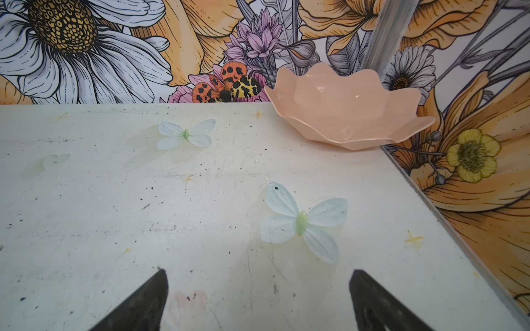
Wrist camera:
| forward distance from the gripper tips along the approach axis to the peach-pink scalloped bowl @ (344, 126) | 287 mm |
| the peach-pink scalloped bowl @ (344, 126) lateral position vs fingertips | 164 mm right |
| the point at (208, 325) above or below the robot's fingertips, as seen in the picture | below |
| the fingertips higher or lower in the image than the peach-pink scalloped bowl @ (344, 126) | lower |
